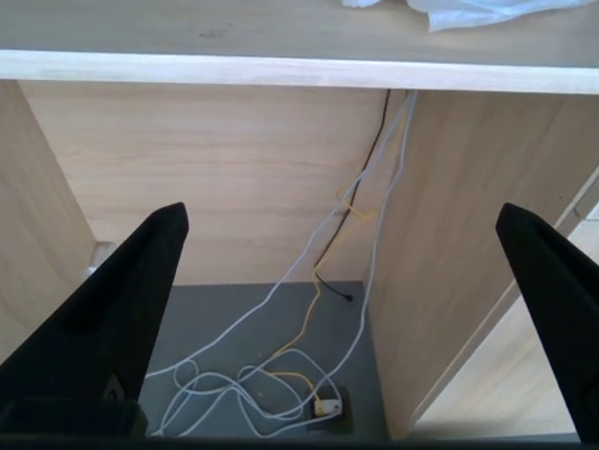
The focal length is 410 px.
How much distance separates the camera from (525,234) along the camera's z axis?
113 mm

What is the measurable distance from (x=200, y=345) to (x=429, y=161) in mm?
747

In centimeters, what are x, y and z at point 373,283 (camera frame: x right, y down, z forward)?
(19.8, 15.4, 109.8)

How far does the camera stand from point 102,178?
0.924m

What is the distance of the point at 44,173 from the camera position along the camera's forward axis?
2.760 feet

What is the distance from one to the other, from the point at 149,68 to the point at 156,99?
1.977ft

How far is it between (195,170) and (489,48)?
741 millimetres

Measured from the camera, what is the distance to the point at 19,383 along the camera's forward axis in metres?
0.074

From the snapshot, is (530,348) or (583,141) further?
(530,348)

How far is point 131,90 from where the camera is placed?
78.4 cm

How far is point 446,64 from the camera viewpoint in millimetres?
247

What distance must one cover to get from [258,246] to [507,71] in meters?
0.900

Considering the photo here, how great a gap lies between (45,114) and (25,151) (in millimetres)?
82

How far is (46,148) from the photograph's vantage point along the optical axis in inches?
33.37

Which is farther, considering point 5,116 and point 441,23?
point 5,116

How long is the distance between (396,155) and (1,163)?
716 mm

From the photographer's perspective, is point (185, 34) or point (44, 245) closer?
point (185, 34)

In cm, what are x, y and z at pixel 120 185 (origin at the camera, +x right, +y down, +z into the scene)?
(-39.1, -8.5, 94.4)

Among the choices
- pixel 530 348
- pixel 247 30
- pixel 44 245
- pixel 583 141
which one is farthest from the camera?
pixel 44 245

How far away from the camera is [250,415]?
1.004 meters

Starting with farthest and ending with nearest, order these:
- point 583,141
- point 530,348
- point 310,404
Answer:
point 310,404 > point 530,348 > point 583,141

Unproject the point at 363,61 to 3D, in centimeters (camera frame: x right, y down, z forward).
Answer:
(3.8, -9.4, 24.4)

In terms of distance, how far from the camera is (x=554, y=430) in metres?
0.853
